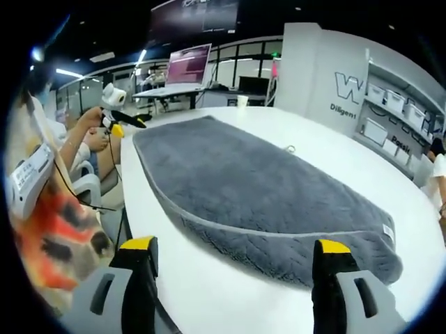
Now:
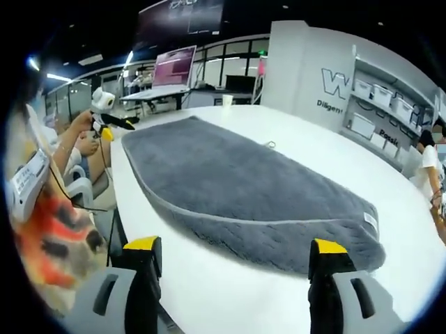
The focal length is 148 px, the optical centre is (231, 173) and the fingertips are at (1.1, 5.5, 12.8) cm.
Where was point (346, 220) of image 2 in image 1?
[367, 232]
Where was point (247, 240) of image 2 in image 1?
[274, 256]
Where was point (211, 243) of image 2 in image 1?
[234, 259]
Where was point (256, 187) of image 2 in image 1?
[279, 195]
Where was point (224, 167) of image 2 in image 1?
[244, 172]
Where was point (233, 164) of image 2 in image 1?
[253, 169]
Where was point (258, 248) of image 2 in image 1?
[286, 265]
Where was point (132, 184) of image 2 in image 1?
[143, 184]
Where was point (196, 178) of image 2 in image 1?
[215, 183]
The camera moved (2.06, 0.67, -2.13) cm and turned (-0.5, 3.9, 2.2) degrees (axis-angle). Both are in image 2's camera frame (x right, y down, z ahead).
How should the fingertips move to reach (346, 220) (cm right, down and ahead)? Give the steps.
Match in image 1: (367, 232)
Lens distortion: too large to triangulate
Estimated depth ≈ 19.5 cm
Right of the camera ≈ 20.6 cm
Down from the camera ≈ 8.4 cm
Offset = (right, down, depth) − fingertips = (20.6, 8.4, 19.5) − (1.1, 5.5, 12.8) = (19.5, 2.9, 6.7) cm
Is that point where the fingertips would close? no
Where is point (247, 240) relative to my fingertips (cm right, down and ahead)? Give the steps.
Match in image 1: (274, 256)
Lens distortion: too large to triangulate
Estimated depth ≈ 16.8 cm
Right of the camera ≈ 2.0 cm
Down from the camera ≈ 8.3 cm
Offset = (right, down, depth) − fingertips = (2.0, 8.3, 16.8) − (1.1, 5.5, 12.8) = (0.9, 2.8, 4.0) cm
Is that point where the fingertips would close? no
